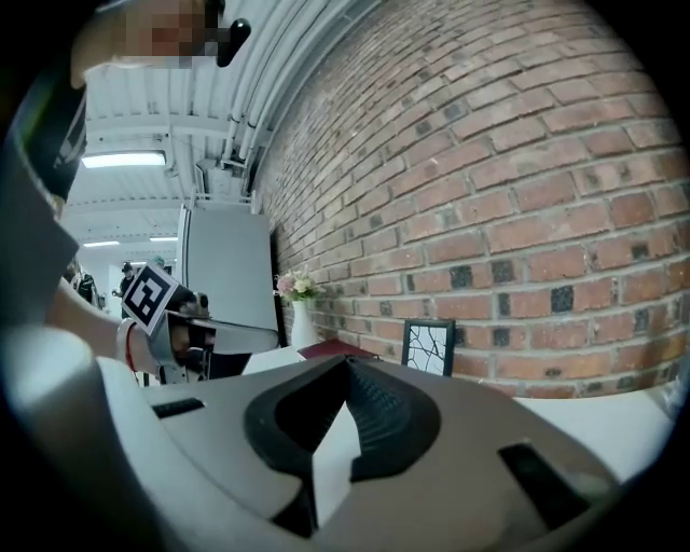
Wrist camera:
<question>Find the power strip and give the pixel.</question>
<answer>not in the image</answer>
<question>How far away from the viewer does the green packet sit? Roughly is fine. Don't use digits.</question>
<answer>no green packet in this image</answer>
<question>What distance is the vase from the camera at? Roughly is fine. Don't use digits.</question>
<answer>fifty-nine centimetres</answer>
